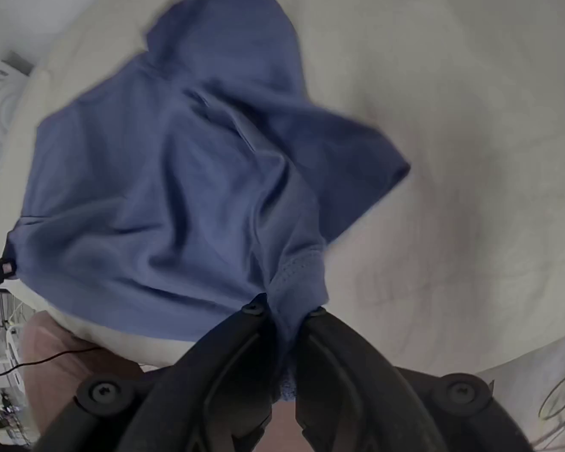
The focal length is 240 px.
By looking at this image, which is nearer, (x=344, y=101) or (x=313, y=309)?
(x=313, y=309)

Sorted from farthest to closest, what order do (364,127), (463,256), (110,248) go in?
(110,248) → (364,127) → (463,256)

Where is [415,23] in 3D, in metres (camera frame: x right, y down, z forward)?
(0.111, -0.160, 0.129)

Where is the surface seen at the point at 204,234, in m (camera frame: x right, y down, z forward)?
(-0.056, 0.007, 0.171)

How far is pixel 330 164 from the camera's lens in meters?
0.139

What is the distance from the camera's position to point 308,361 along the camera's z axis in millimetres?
79

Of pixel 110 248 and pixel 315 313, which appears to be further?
pixel 110 248

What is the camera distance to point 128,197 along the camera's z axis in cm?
20.4

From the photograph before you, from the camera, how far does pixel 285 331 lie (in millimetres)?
92

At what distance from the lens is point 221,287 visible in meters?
0.160

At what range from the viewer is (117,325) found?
20.0cm

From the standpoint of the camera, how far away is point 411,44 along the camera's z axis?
131 millimetres

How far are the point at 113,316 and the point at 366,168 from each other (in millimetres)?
264

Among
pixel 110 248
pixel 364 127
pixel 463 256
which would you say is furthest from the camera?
pixel 110 248

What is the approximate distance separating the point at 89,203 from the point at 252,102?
0.710ft

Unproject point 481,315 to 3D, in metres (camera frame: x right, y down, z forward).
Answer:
(0.118, 0.059, 0.109)

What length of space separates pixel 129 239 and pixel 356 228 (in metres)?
0.186

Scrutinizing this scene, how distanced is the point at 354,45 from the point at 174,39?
0.193m

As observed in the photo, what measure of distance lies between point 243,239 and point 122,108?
0.749ft

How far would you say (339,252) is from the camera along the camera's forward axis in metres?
0.140

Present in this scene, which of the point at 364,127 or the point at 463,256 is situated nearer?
the point at 463,256

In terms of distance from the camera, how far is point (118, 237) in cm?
19.5

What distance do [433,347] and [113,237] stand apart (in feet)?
0.883
